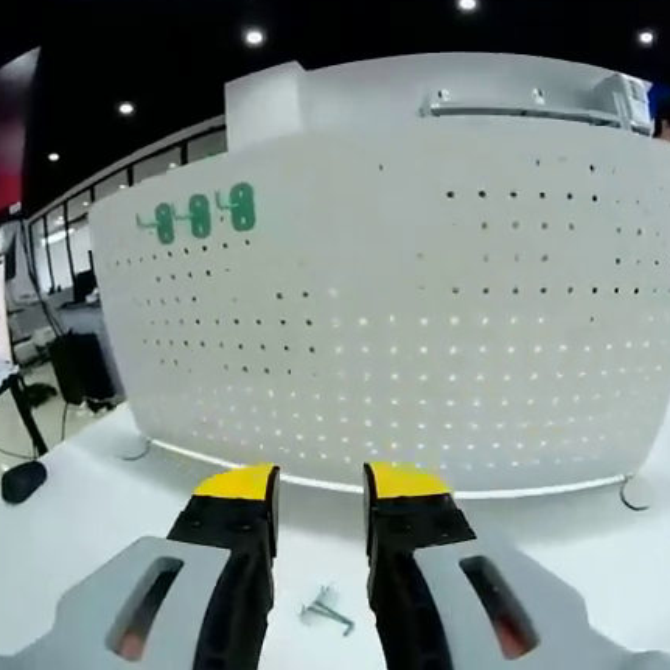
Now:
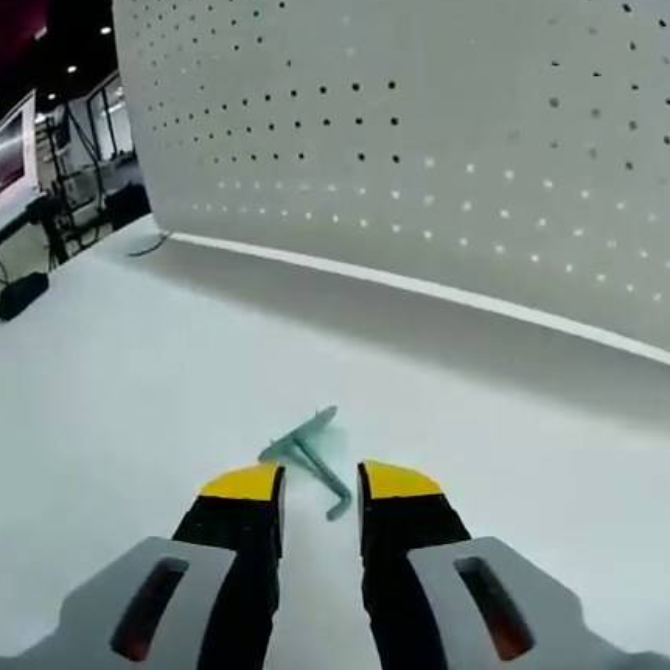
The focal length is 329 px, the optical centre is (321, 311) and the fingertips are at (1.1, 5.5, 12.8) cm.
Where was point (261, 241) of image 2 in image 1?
[239, 455]
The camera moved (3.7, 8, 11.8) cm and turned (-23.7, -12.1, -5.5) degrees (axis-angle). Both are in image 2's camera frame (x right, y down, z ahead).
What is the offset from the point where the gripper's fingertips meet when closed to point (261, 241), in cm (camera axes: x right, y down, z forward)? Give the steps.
Match in image 1: (239, 455)
Lens distortion: too large to triangulate
Estimated depth ≈ 31.5 cm
Right of the camera ≈ -5.8 cm
Down from the camera ≈ -6.9 cm
Offset = (right, down, depth) - fingertips = (-5.8, -6.9, 31.5) - (1.1, 5.5, 12.8) = (-6.9, -12.4, 18.7) cm
Between the fingers? no
